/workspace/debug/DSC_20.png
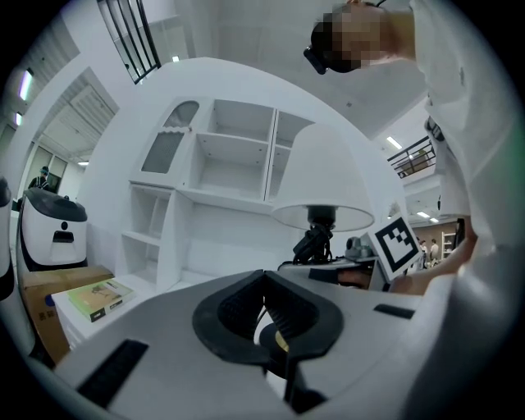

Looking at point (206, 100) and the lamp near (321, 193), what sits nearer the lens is the lamp near (321, 193).
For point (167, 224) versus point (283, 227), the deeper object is point (283, 227).
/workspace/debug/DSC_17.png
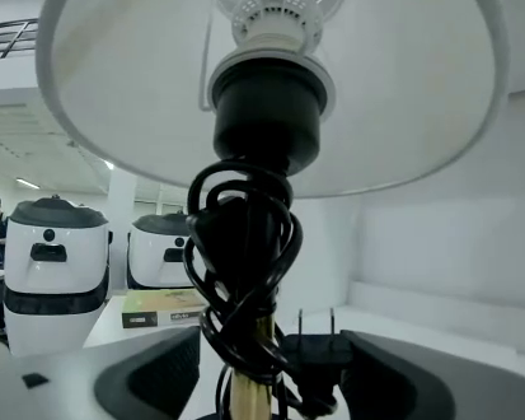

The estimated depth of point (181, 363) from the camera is 7.0 cm.
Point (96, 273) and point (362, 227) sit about 116.3 cm from each other.
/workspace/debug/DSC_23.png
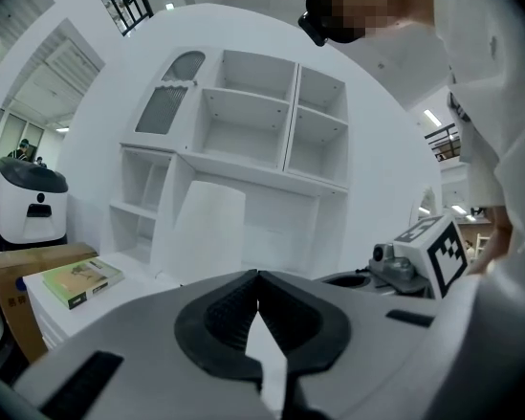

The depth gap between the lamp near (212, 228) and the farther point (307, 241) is 57.6 cm.
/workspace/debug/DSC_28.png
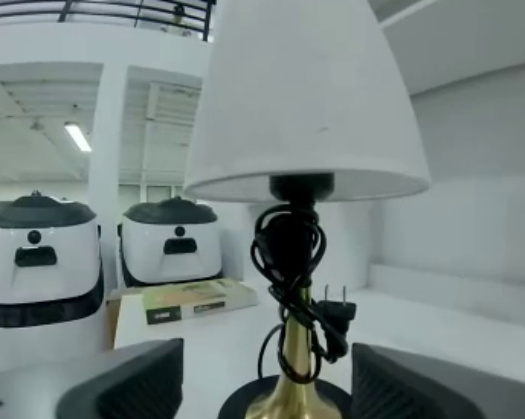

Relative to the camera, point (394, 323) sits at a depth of 36.2 cm.
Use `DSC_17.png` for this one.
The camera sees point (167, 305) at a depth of 34.8 cm.
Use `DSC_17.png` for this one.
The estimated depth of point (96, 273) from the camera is 73.3 cm.
